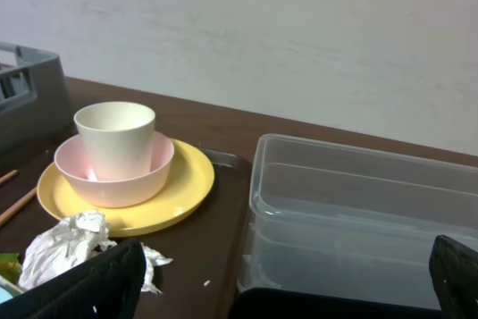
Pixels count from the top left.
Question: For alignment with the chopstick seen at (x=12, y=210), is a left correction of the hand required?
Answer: yes

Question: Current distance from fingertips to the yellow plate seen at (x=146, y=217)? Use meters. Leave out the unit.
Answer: 0.260

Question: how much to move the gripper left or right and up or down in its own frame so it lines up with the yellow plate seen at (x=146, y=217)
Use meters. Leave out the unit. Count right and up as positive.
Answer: (-0.146, -0.116)

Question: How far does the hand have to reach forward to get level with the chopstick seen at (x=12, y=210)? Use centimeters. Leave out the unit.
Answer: 16.3

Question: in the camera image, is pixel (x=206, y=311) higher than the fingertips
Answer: no

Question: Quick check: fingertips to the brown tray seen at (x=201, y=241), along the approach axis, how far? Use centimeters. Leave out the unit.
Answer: 16.2

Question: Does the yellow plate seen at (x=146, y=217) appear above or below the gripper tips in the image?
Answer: above

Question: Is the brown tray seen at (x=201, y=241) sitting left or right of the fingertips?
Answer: left

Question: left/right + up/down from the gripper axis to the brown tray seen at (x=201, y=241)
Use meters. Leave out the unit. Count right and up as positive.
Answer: (-0.083, -0.132)

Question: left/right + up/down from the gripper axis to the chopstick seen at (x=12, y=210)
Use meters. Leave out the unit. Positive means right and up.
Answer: (-0.267, -0.095)

